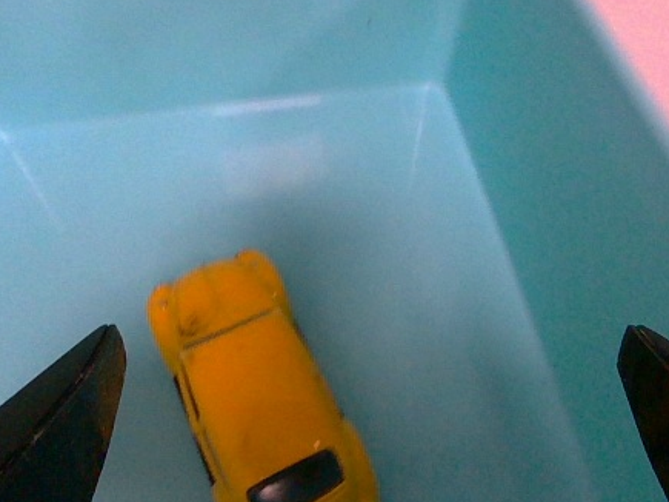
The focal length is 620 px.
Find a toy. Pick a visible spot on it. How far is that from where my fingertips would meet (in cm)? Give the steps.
Where the fingertips would meet: pixel (360, 331), depth ≈ 10.2 cm
Toy: pixel (263, 408), depth ≈ 17.3 cm
Ahead = object depth − fingertip depth = 17.3 − 10.2 = 7.1 cm
Right of the fingertips ≈ -2.1 cm
Down from the fingertips ≈ 3.7 cm
Distance = √(ahead² + right² + down²) = √(7.1² + (-2.1)² + 3.7²) = 8.3 cm
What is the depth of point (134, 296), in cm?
23.2
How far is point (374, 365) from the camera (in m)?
0.215
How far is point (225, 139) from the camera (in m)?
0.278
